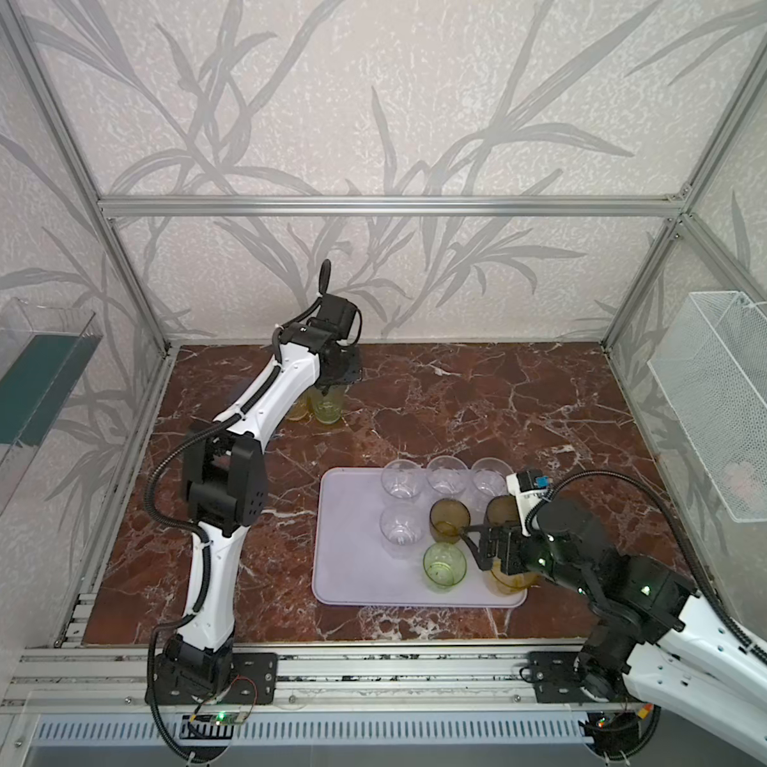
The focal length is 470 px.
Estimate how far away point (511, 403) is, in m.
1.119
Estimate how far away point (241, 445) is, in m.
0.550
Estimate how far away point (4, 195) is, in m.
0.746
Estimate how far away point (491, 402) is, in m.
1.123
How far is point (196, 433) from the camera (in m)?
0.561
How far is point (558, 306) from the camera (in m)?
1.205
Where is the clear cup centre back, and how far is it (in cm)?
(447, 476), 93.7 cm
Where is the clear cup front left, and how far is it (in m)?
(401, 478), 0.927 m
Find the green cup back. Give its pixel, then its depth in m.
(445, 563), 0.862 m
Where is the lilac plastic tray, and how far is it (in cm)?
(369, 544), 89.3 cm
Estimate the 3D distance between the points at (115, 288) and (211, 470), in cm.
69.3
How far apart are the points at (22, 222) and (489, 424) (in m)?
0.978
